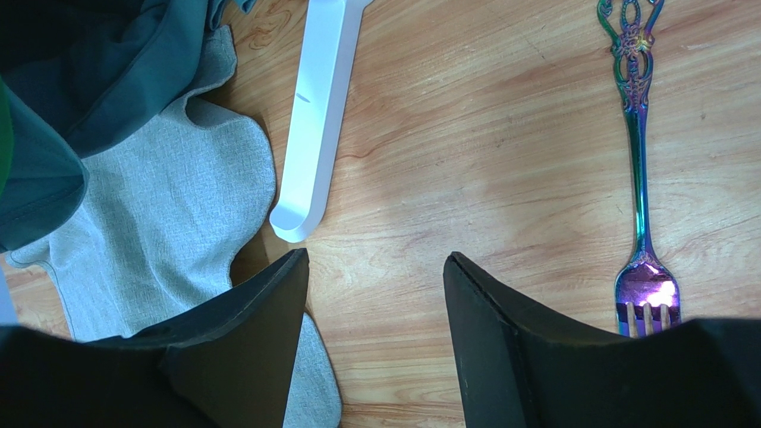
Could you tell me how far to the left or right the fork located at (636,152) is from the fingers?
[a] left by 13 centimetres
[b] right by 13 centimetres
b
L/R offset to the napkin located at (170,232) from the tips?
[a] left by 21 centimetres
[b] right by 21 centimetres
a
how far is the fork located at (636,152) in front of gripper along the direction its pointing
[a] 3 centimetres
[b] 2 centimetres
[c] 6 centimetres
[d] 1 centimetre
c
